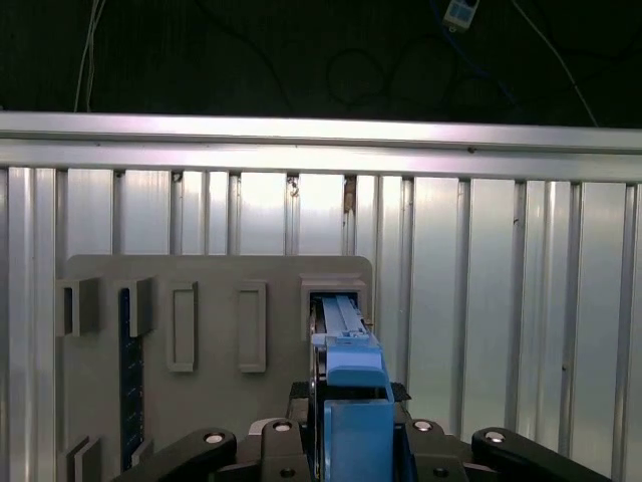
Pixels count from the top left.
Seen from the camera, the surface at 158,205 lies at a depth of 10.8 inches.
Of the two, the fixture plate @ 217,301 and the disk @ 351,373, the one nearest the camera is the disk.
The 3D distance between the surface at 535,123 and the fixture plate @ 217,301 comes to 45.6 inches.
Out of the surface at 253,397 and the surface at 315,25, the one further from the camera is the surface at 315,25.
